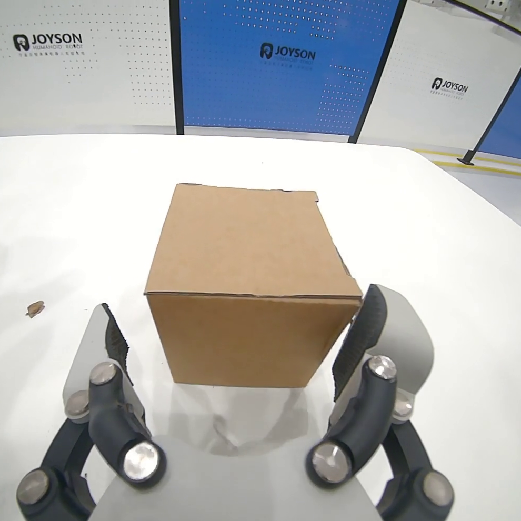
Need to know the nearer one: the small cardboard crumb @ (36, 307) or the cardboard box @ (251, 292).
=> the cardboard box
